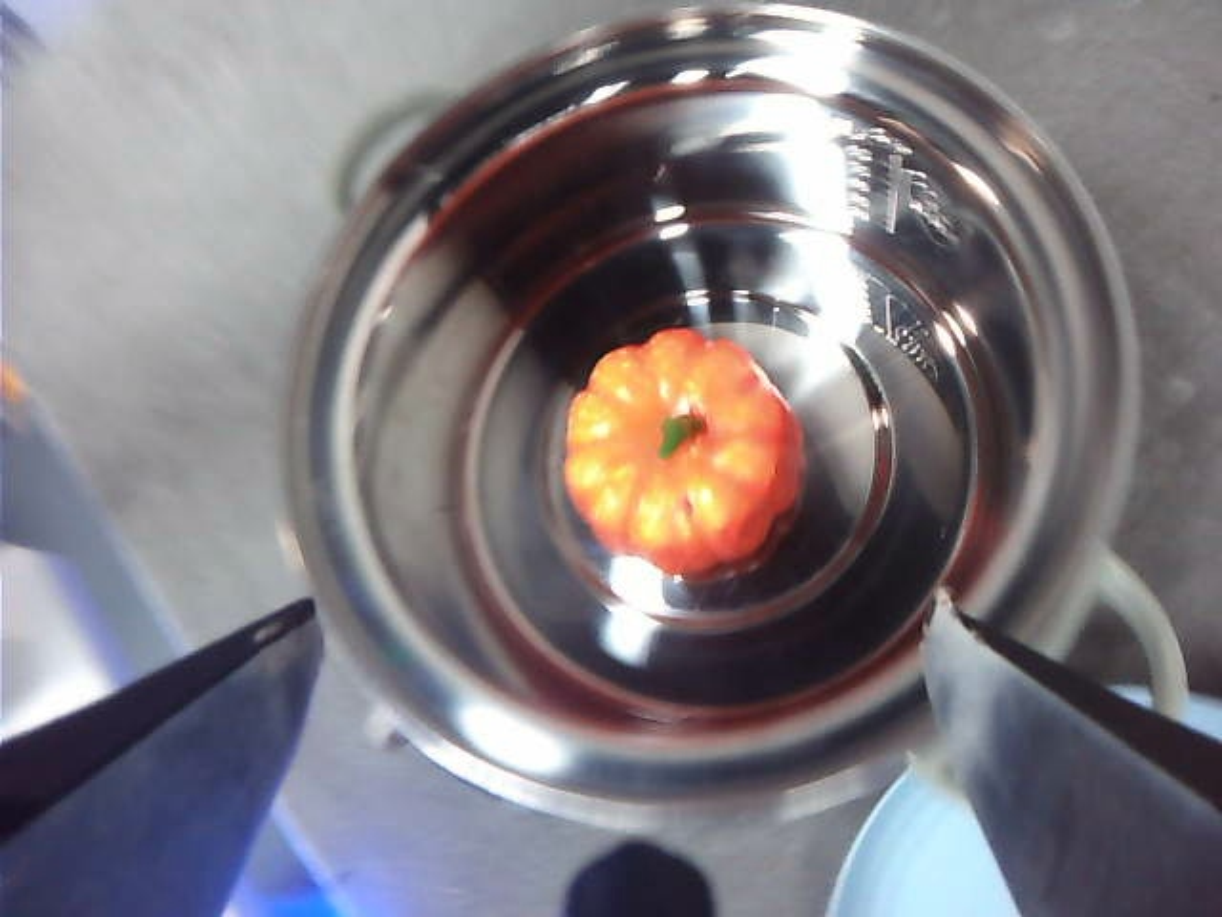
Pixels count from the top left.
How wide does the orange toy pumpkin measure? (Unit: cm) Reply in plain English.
Roughly 7.4 cm.
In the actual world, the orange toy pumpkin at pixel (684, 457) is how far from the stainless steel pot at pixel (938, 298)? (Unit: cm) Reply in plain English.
They're about 10.4 cm apart.
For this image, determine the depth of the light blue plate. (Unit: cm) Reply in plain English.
Approximately 30.7 cm.
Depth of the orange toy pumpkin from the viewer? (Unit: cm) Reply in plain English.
It's about 26.0 cm away.
